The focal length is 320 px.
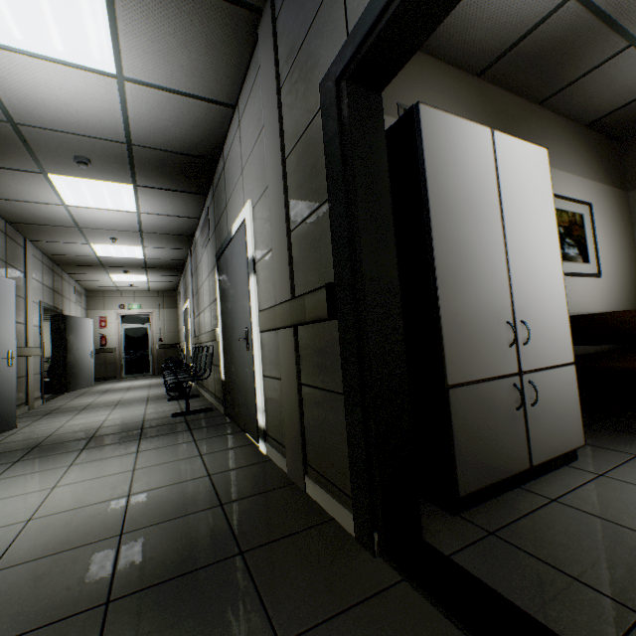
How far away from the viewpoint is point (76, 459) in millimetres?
2883

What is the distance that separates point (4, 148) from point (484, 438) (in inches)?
211

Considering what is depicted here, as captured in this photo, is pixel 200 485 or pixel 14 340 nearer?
pixel 200 485

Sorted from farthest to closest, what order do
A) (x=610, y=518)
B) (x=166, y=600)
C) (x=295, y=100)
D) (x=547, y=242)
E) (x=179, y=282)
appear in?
(x=179, y=282), (x=547, y=242), (x=295, y=100), (x=610, y=518), (x=166, y=600)

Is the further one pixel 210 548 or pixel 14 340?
pixel 14 340

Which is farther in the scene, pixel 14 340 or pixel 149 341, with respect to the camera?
pixel 149 341

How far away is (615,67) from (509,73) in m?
1.03

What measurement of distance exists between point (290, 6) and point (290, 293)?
5.72 feet

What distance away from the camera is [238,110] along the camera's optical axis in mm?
3119

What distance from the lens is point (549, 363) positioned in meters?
1.98

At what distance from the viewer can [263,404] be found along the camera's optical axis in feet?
8.82

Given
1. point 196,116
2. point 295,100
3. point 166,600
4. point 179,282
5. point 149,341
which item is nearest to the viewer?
point 166,600

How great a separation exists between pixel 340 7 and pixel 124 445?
382 cm

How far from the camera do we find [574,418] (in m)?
2.05

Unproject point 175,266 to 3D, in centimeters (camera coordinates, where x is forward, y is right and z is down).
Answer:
(910, -408, -146)

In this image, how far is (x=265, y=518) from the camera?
168 centimetres

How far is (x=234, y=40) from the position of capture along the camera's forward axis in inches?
97.7

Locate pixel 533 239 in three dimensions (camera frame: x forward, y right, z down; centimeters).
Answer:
(203, 137, -50)

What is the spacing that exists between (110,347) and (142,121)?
35.4 ft

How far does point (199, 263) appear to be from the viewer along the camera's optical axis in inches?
248

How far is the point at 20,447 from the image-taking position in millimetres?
3422

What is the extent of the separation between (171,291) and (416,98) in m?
12.3

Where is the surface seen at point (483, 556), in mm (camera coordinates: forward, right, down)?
(1279, 666, 961)
